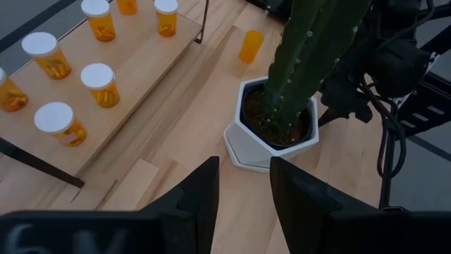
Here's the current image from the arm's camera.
Operator: Does the white cap near (53, 116) lie on the left-hand or right-hand side of the gripper?
Robot: Going by the photo, left.
Operator: how far do the fingers have to go forward to get to the white cap near (53, 116)
Robot: 0.191 meters.
Operator: What's the sideways correction so the jaws line up with the cactus near (320, 29)?
Robot: Probably 0.072 meters to the right.
Operator: How far ahead of your fingertips is the cactus near (320, 29), counting only the way the gripper faces?
Robot: About 0.122 meters.
Operator: I'm the arm. In my wrist camera, how far is the cactus near (320, 29) above or below where I'm pointing?
Robot: You need 0.070 meters up.
